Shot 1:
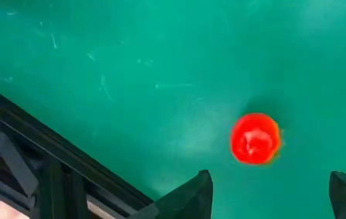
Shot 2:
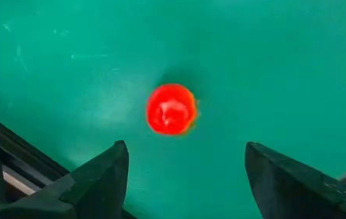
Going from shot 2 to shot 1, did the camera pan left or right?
Left
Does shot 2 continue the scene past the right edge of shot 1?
Yes
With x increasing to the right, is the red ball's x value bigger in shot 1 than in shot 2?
Yes
